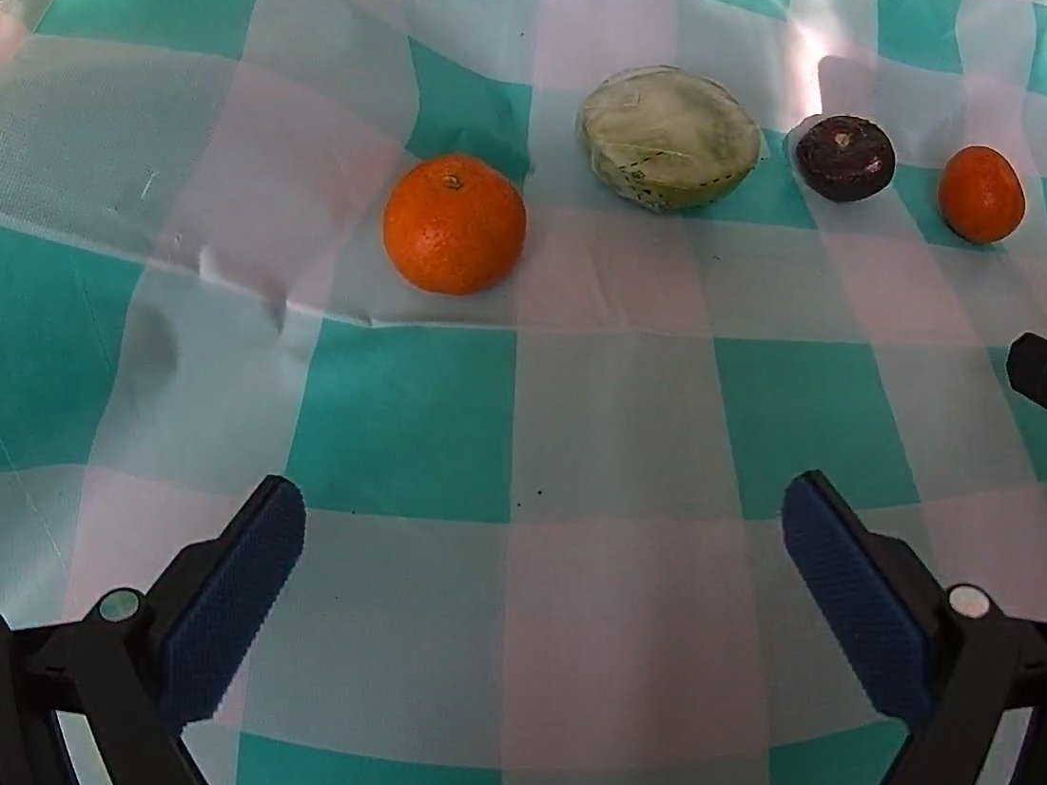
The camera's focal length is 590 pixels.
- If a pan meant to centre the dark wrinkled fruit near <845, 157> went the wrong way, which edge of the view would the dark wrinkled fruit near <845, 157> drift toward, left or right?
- right
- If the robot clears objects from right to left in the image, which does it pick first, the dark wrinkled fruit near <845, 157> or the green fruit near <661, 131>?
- the dark wrinkled fruit
